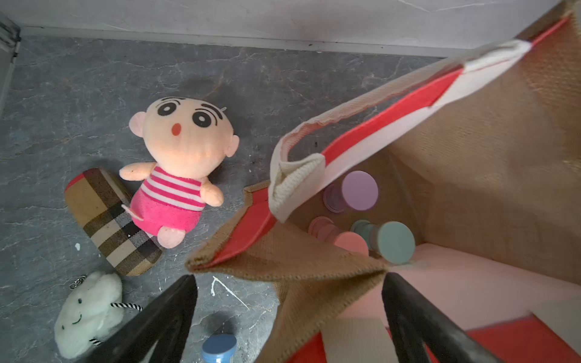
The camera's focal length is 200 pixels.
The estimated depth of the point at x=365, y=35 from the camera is 38 cm.
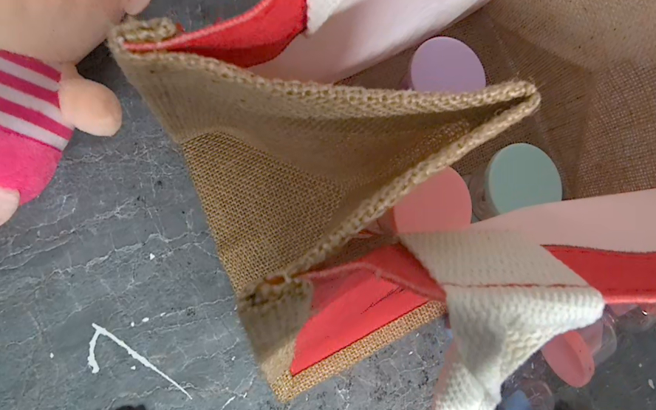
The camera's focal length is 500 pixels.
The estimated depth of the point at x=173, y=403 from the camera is 30 cm.
